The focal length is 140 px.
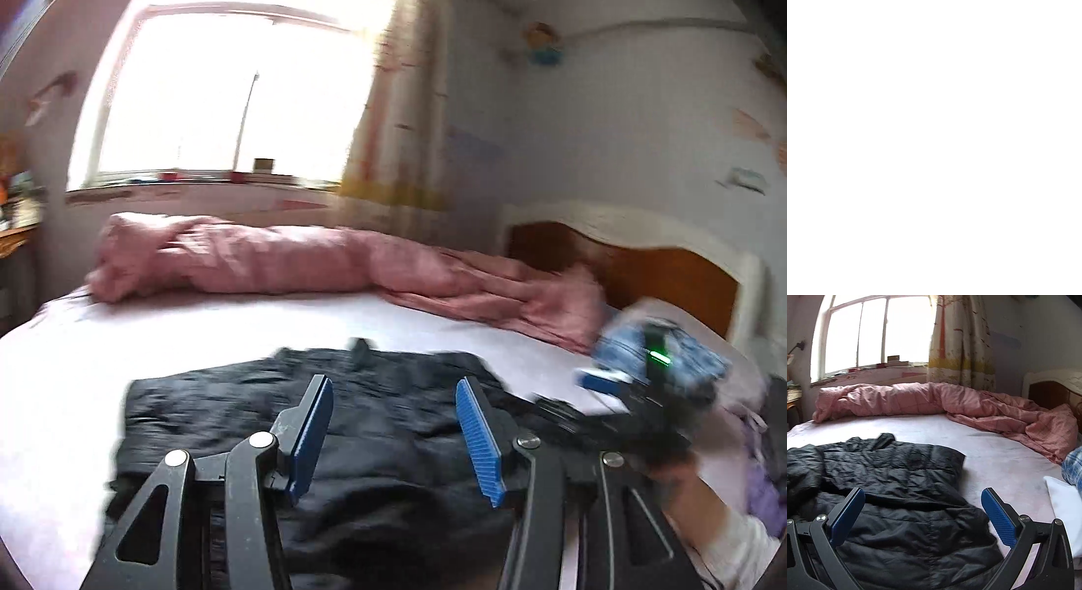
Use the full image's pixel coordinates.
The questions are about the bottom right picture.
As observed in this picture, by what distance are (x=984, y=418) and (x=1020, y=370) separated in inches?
39.14

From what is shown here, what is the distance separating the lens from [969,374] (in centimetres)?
95.5

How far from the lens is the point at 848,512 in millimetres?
70

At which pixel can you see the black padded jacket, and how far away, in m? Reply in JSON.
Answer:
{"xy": [889, 488], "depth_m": 0.226}

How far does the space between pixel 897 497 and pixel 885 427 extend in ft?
1.594

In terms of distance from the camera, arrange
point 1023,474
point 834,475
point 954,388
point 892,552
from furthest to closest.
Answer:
point 954,388 → point 1023,474 → point 834,475 → point 892,552

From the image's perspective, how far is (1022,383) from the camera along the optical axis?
1136 mm

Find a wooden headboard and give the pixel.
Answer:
[1064, 395]

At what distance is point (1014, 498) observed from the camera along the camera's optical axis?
245 millimetres

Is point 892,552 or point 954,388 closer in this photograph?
point 892,552

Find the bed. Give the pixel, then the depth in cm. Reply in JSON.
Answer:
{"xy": [946, 436], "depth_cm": 55.1}

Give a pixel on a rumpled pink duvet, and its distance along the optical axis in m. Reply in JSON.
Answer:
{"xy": [923, 399], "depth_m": 0.854}

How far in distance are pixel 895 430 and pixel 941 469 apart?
0.387 meters

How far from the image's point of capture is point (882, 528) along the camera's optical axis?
129 mm

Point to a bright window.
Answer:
(878, 333)

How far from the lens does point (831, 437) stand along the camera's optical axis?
486 millimetres

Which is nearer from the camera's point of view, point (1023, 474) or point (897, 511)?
point (897, 511)

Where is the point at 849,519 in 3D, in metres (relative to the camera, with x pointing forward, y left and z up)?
(0.070, 0.056, -0.051)

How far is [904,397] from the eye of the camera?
82.1cm

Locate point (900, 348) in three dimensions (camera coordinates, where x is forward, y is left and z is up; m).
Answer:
(1.102, 0.308, 0.912)

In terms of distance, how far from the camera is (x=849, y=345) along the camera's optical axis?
997 millimetres

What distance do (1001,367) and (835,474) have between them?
143.1 centimetres
